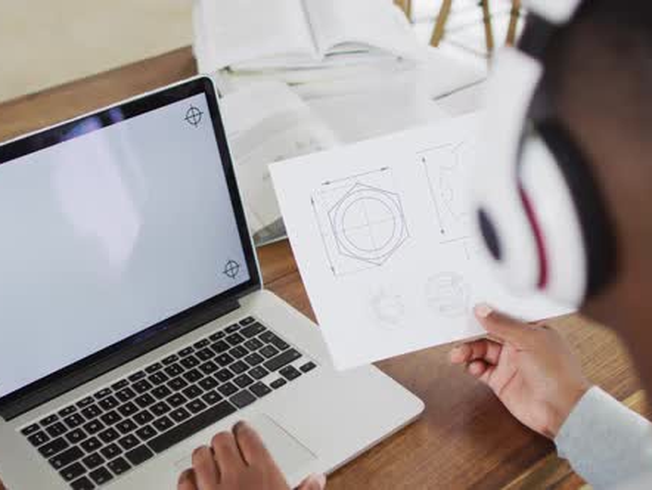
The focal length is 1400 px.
- length of the laptop hinge (meters): 0.23
- width across the white paper sheet located at (393, 241) (meters): 0.19
- the laptop screen located at (75, 244) to the laptop hinge located at (118, 359) dist (meters): 0.11
